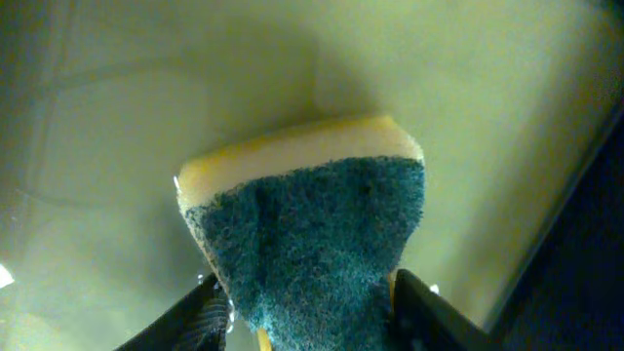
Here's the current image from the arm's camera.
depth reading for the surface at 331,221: 6.8cm.
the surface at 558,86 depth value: 9.4cm.
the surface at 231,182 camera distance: 6.5cm.
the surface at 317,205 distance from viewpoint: 6.7cm.
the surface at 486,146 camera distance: 9.6cm.
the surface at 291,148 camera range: 6.9cm.
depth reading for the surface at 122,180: 8.2cm.
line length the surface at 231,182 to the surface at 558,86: 9.9cm.
